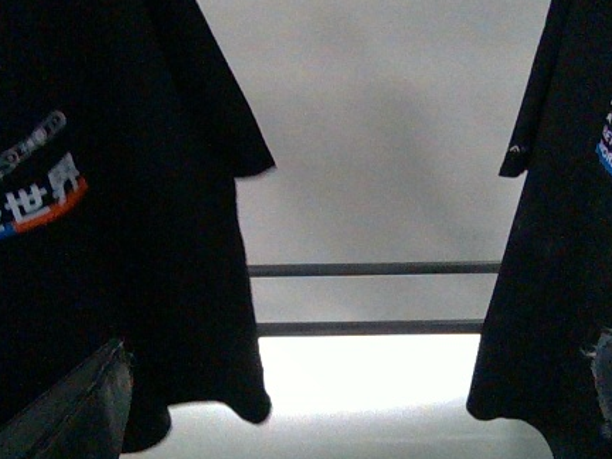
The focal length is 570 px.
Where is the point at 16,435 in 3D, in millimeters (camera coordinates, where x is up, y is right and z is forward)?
(-28, -39, 76)

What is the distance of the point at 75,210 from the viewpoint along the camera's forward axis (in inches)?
18.20

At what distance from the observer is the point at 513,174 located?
72.2 cm

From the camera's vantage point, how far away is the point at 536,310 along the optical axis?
0.813 metres

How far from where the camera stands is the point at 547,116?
2.204ft

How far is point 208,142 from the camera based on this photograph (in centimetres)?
47.8

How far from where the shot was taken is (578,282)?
0.736 metres

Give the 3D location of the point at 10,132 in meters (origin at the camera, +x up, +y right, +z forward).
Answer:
(0.070, -0.214, 0.403)

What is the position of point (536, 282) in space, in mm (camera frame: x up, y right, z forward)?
(-74, 321, 788)

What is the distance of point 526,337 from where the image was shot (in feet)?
2.774

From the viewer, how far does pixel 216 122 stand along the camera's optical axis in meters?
0.463

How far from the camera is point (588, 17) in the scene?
60.7 cm

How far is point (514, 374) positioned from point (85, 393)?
2.983 feet
